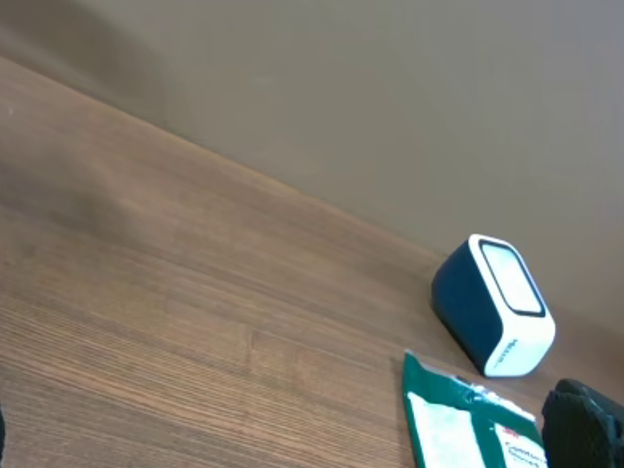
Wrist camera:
Find out if the spot at pixel (141, 367) is farther than 13 cm from the camera
Reply YES or NO.
=> YES.
Tell me how far it is between the scanner at (493, 306) and the spot at pixel (555, 7). [cm]
=> About 32.4 cm.
Depth of the spot at pixel (555, 7) from the viewer, in cm?
=> About 55.7 cm.
am i right that the spot at pixel (587, 367) is further from camera than the scanner at (493, 306)
Reply YES or NO.
=> YES.
Depth reading at the spot at pixel (244, 238), in cm?
=> It's roughly 48.6 cm from the lens.
what is distance of the spot at pixel (336, 310) to the camera
[cm]
=> I'd say 46.5 cm.
